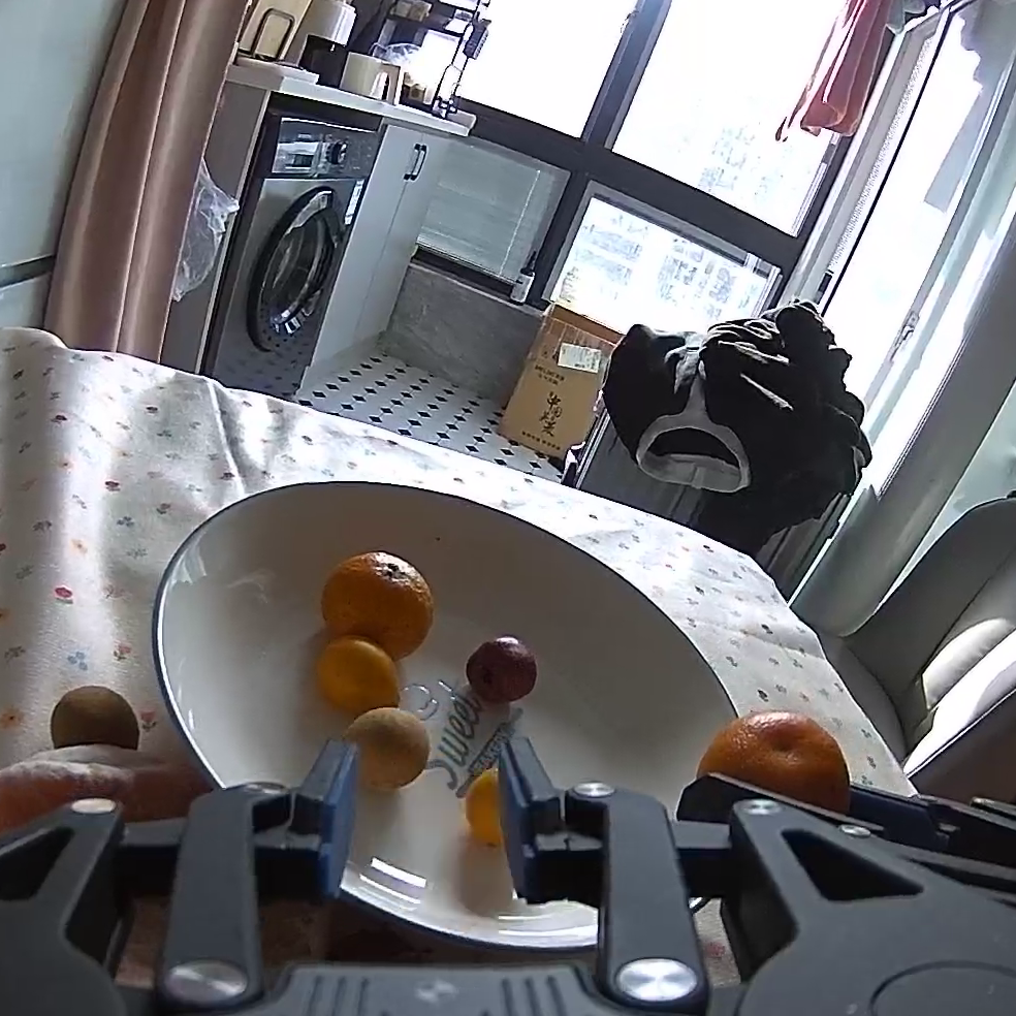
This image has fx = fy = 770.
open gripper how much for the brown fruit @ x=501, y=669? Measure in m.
0.025
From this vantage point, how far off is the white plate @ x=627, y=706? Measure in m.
0.290
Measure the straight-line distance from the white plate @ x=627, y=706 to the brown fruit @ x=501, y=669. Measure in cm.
5.8
